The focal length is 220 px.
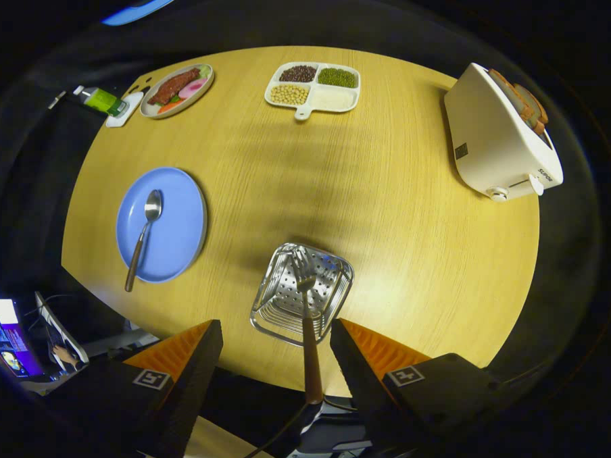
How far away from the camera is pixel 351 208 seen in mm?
282

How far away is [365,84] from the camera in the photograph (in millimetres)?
307

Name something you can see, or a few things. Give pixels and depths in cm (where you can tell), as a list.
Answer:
- wire cutlery holder [282, 307]
- blue plate [181, 221]: 30.6 cm
- fork [310, 346]
- white toaster [499, 140]
- green bottle [101, 100]
- spoon [144, 235]: 31.2 cm

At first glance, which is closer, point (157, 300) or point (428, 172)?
point (428, 172)

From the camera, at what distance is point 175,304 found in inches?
11.61

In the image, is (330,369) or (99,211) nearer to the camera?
(330,369)

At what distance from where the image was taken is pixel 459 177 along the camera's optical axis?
267mm

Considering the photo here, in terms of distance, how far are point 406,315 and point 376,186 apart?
0.199m

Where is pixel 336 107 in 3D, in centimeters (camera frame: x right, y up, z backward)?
(5.4, 21.7, -29.6)

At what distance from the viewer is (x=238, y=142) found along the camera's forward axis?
0.318 meters

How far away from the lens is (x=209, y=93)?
0.348 meters

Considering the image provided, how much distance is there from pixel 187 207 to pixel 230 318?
204mm

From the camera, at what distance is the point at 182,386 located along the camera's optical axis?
56 millimetres

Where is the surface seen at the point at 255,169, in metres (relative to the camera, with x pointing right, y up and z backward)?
(-0.071, 0.100, -0.308)

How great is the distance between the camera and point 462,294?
0.800 feet

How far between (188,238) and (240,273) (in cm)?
10.2

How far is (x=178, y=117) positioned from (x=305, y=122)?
27.0 cm

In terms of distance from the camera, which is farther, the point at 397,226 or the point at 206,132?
the point at 206,132
